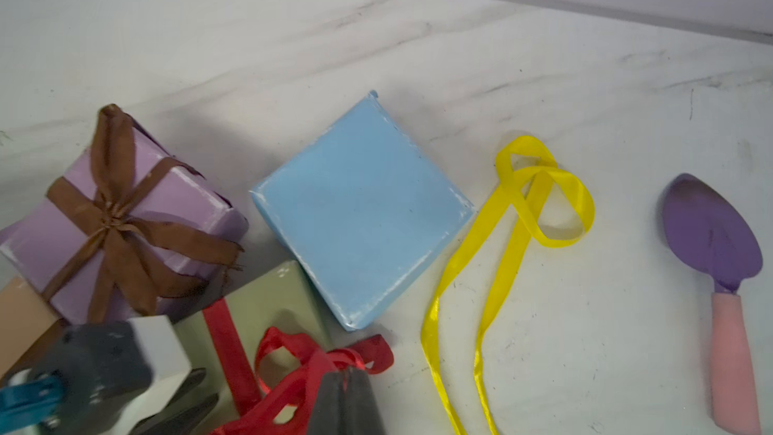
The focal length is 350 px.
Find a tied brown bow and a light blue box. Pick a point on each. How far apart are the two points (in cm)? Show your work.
Tied brown bow: pixel (112, 216), depth ≈ 27.4 cm
Light blue box: pixel (361, 211), depth ≈ 27.6 cm
Offset in the image plane ≈ 19.4 cm
Depth offset = 27.6 - 27.4 = 0.2 cm
Distance = √(offset in the image plane² + depth offset²) = √(19.4² + 0.2²) = 19.4 cm
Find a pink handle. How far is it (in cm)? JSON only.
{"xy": [735, 366], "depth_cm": 28.5}
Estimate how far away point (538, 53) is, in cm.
40.2
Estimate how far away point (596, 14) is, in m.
0.417
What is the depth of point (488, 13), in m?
0.419
